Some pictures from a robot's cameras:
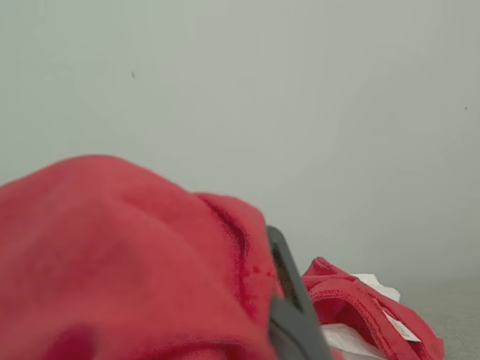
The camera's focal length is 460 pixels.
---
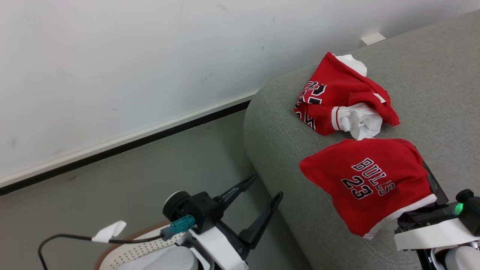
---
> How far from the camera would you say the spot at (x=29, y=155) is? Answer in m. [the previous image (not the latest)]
0.662 m
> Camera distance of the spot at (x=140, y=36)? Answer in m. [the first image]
0.656 m
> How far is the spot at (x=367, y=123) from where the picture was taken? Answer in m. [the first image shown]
0.749 m
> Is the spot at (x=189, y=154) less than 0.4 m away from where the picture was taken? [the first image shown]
No
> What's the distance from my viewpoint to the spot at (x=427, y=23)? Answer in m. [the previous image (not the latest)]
0.728 m
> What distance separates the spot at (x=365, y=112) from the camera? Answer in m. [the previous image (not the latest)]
0.744 m
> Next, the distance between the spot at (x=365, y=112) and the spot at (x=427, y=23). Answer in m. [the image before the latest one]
0.165 m
